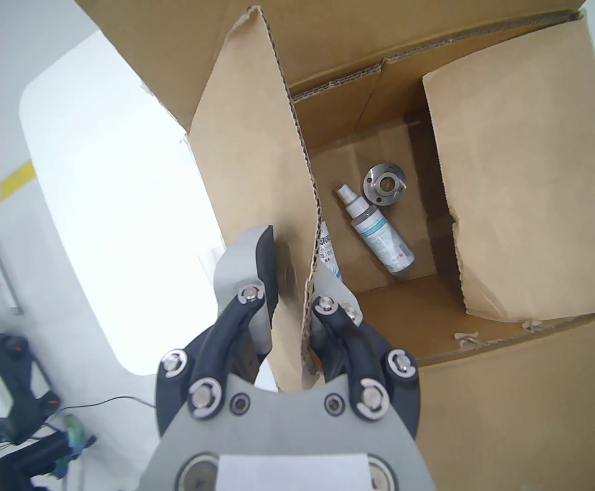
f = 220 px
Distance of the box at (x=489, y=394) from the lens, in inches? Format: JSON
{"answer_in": 6.3}

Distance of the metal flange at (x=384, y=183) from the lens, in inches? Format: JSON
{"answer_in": 10.5}

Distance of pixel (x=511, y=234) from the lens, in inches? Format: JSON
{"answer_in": 6.5}

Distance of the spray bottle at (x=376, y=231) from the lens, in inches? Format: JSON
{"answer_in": 10.1}

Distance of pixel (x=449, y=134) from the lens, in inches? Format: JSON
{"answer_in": 6.6}

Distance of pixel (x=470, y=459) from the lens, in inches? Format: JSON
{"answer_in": 6.0}

